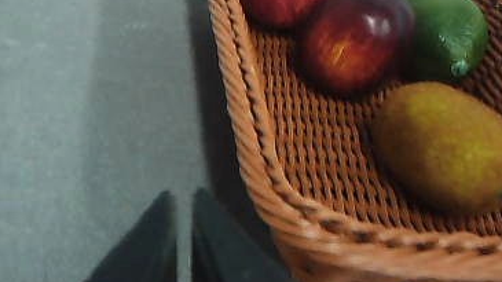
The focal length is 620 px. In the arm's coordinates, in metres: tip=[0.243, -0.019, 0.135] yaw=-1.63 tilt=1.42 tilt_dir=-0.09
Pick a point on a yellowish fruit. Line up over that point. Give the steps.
Yellowish fruit: pixel (449, 145)
Where the gripper would land: below the image
Gap right in the image ≈ 0.121 m
Gap up in the image ≈ 0.118 m
Image right, in the arm's axes = (cos(yaw), sin(yaw)) = (cos(-1.63), sin(-1.63)) = (-0.059, -0.998)
Image up, in the arm's axes = (-sin(yaw), cos(yaw)) = (0.998, -0.059)
Move = gap right × image right + gap up × image up = 0.121 × (-0.059, -0.998) + 0.118 × (0.998, -0.059) = (0.111, -0.128) m
New position = tip + move = (0.243, -0.019) + (0.111, -0.128) = (0.354, -0.147) m
Length of the move = √(0.111² + (-0.128)²) = 0.169 m
Lined up to begin with (within 0.02 m)? 0.169 ≥ 0.02, so no
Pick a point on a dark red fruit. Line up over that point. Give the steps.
Dark red fruit: pixel (354, 37)
Where the gripper would land: below the image
Gap right in the image ≈ 0.098 m
Gap up in the image ≈ 0.199 m
Image right, in the arm's axes = (cos(yaw), sin(yaw)) = (cos(-1.63), sin(-1.63)) = (-0.059, -0.998)
Image up, in the arm's axes = (-sin(yaw), cos(yaw)) = (0.998, -0.059)
Move = gap right × image right + gap up × image up = 0.098 × (-0.059, -0.998) + 0.199 × (0.998, -0.059) = (0.193, -0.110) m
New position = tip + move = (0.243, -0.019) + (0.193, -0.110) = (0.436, -0.129) m
Length of the move = √(0.193² + (-0.110)²) = 0.222 m
Lined up to begin with (within 0.02 m)? 0.222 ≥ 0.02, so no
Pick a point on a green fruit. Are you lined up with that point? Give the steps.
Green fruit: pixel (446, 29)
Where the gripper would land: below the image
Gap right in the image ≈ 0.158 m
Gap up in the image ≈ 0.224 m
Image right, in the arm's axes = (cos(yaw), sin(yaw)) = (cos(-1.63), sin(-1.63)) = (-0.059, -0.998)
Image up, in the arm's axes = (-sin(yaw), cos(yaw)) = (0.998, -0.059)
Move = gap right × image right + gap up × image up = 0.158 × (-0.059, -0.998) + 0.224 × (0.998, -0.059) = (0.214, -0.171) m
New position = tip + move = (0.243, -0.019) + (0.214, -0.171) = (0.457, -0.190) m
Length of the move = √(0.214² + (-0.171)²) = 0.274 m
Lined up (within 0.02 m)? 0.274 ≥ 0.02, so no
